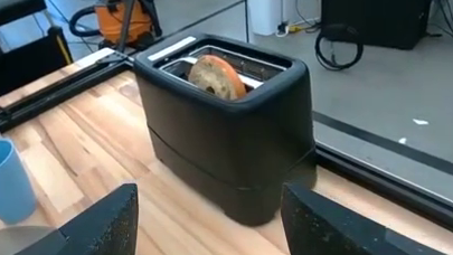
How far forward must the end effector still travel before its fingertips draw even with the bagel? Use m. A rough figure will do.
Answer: 0.28 m
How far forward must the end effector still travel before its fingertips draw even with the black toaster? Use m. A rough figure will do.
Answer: 0.25 m
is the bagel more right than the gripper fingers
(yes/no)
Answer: yes
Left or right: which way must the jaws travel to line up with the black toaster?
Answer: right
